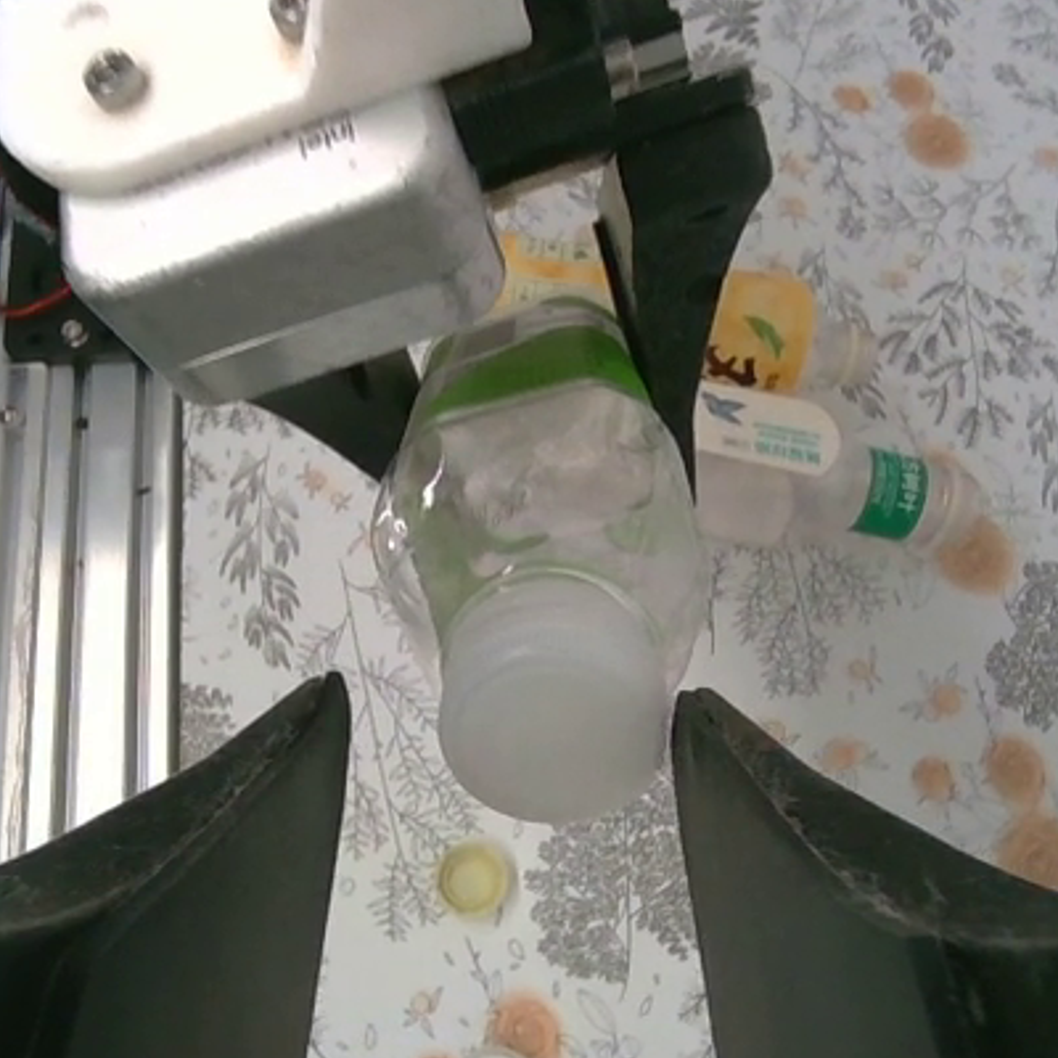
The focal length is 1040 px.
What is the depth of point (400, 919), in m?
0.430
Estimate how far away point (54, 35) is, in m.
0.107
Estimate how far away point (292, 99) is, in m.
0.097
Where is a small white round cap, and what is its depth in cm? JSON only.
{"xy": [554, 696], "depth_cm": 14.0}
